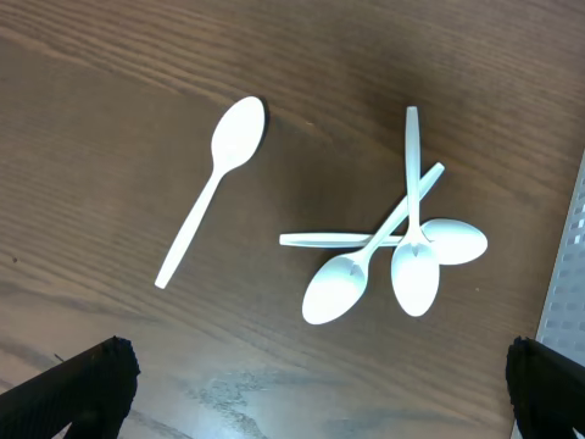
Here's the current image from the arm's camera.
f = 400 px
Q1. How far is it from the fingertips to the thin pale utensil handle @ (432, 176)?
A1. around 263 mm

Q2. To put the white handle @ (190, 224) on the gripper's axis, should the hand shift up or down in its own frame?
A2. down

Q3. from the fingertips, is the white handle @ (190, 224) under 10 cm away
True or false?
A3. false

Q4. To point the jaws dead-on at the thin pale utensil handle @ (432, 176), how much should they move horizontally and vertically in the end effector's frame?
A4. right 96 mm and down 40 mm

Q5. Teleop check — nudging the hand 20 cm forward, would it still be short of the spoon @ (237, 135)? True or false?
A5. true

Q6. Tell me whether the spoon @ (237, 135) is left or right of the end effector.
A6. left

